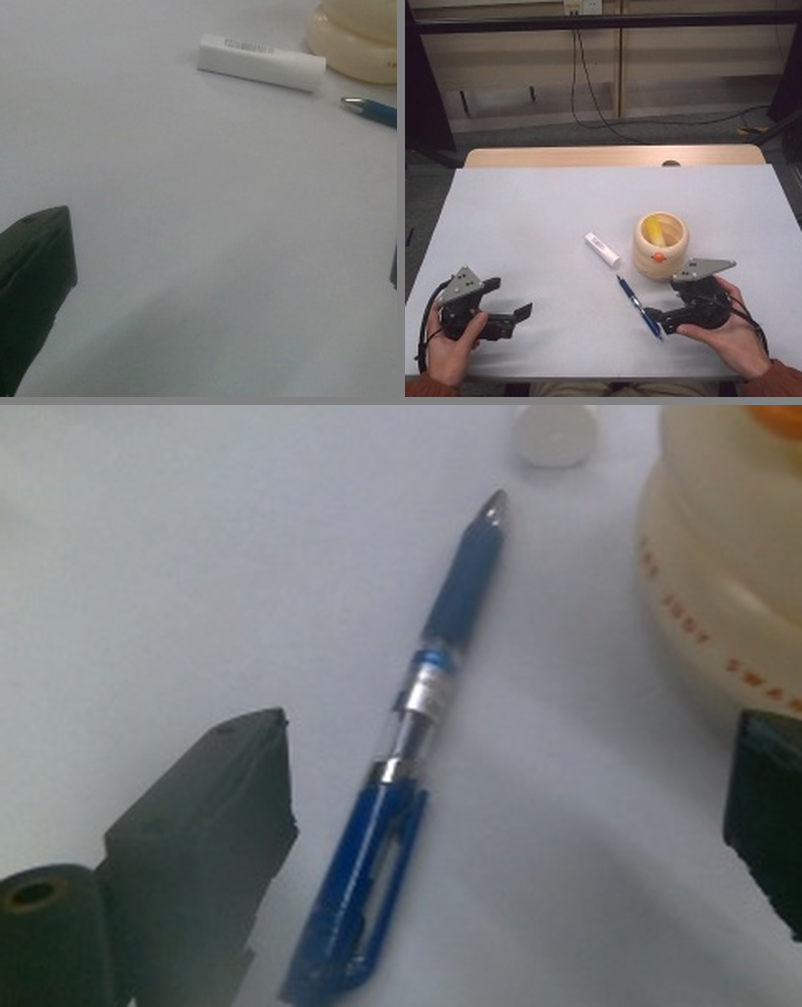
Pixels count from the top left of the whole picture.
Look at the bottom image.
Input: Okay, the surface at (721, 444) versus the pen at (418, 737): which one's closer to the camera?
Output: In this photo, of the surface at (721, 444) and the pen at (418, 737), the one closer to the camera is the surface at (721, 444).
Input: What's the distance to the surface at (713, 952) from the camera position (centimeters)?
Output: The range from the camera to the surface at (713, 952) is 11.9 centimeters.
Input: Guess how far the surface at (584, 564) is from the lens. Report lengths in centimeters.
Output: The surface at (584, 564) has a depth from the camera of 16.9 centimeters.
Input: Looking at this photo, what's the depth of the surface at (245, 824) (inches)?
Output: The estimated depth of the surface at (245, 824) from the camera is 3.2 inches.
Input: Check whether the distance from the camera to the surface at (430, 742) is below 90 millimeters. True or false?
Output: False
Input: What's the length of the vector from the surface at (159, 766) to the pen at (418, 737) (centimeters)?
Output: The real-world distance between the surface at (159, 766) and the pen at (418, 737) is approximately 6.5 centimeters.
